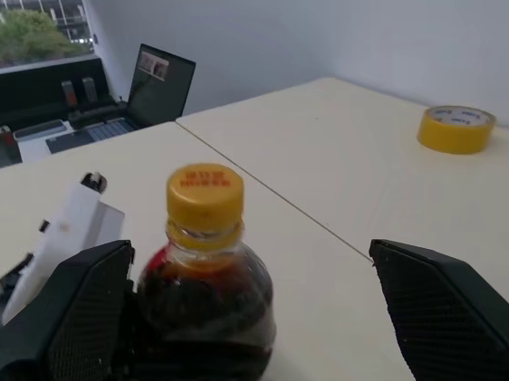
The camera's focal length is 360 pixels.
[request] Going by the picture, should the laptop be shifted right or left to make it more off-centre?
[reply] Left.
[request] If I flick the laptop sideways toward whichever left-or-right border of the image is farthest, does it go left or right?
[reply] Right.
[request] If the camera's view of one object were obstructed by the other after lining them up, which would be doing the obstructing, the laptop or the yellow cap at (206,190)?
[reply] The yellow cap.
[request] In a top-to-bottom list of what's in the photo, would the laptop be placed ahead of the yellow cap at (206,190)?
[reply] Yes.
